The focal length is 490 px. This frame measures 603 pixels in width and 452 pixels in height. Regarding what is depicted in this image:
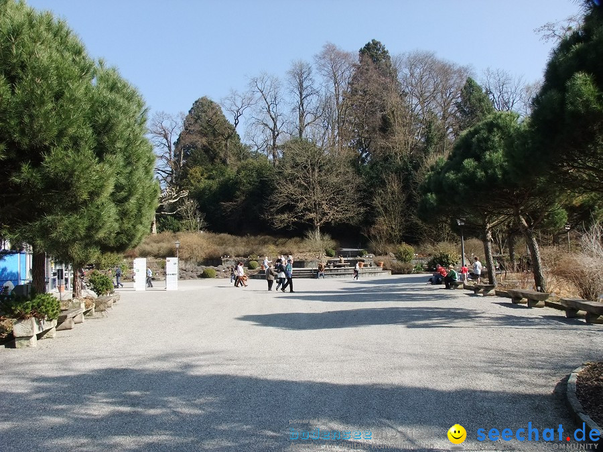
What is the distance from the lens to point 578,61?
780cm

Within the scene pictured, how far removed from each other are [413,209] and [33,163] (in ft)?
118

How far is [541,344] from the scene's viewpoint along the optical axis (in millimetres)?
8367

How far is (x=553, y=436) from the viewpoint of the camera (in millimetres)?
4484

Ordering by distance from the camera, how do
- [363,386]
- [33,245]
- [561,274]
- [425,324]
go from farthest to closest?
[561,274] → [425,324] → [33,245] → [363,386]

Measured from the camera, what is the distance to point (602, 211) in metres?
17.5

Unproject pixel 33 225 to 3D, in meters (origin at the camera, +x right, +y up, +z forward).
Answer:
(-4.75, 0.01, 8.65)

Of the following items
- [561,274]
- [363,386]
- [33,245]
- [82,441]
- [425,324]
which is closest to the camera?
[82,441]

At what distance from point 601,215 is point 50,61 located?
60.6ft

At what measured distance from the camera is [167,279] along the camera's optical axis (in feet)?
87.2

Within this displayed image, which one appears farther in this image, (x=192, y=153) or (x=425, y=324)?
(x=192, y=153)

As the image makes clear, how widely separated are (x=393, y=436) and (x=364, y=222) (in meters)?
40.5

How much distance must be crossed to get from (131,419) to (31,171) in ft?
16.4

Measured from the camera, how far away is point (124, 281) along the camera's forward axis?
36906 mm

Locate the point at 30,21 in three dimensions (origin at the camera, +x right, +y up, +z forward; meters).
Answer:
(-4.74, 3.58, 8.53)

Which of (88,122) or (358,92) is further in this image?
(358,92)

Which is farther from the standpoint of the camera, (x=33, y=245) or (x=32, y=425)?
(x=33, y=245)

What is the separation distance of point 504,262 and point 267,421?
23696 millimetres

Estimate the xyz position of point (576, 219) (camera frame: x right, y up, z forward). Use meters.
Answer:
(11.73, 0.29, 20.78)

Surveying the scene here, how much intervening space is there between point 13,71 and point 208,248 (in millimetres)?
34493

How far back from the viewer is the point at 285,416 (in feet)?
16.7

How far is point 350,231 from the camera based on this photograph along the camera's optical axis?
46.3m

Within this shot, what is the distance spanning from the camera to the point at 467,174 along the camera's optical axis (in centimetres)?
1588
